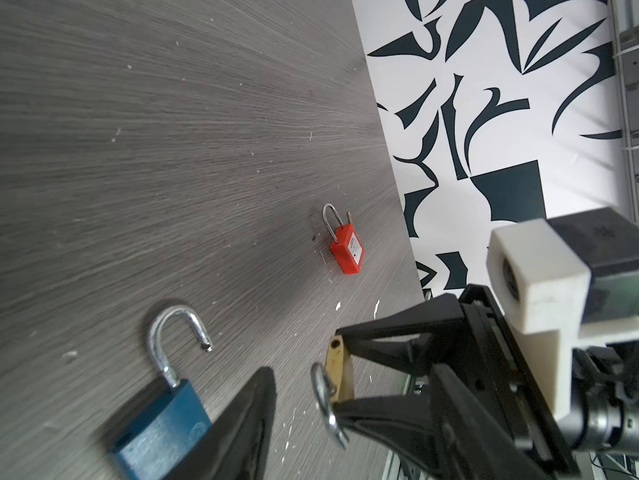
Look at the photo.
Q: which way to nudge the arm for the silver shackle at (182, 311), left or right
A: Left.
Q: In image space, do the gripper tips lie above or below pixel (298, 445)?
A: Above.
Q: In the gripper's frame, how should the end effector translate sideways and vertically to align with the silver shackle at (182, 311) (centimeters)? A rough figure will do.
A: 10 centimeters left, 2 centimeters down.
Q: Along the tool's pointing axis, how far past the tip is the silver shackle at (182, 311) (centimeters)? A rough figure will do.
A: 6 centimeters.
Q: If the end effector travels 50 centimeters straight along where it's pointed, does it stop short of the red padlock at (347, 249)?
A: No.
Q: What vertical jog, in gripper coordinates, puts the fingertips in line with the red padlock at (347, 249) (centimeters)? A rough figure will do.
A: 7 centimeters down.
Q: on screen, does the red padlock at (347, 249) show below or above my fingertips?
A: Above.
